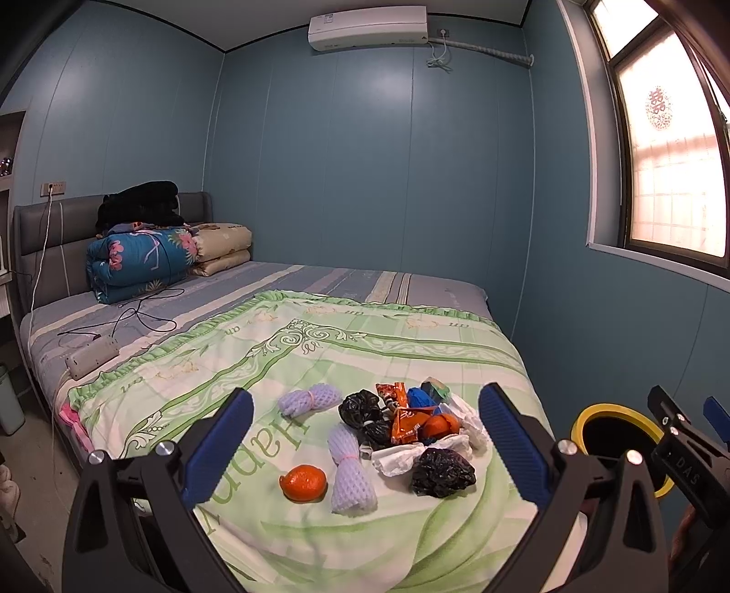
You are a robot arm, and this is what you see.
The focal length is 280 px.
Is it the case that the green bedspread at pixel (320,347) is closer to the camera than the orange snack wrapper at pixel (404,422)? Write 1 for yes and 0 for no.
0
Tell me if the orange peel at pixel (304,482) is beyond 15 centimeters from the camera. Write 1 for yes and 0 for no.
1
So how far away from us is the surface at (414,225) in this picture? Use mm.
Its depth is about 1783 millimeters.
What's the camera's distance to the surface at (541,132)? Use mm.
1234 millimeters or so.
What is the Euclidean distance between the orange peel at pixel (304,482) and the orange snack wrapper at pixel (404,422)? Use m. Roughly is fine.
My estimate is 0.17 meters.
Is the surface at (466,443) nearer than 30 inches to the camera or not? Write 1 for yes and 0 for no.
1
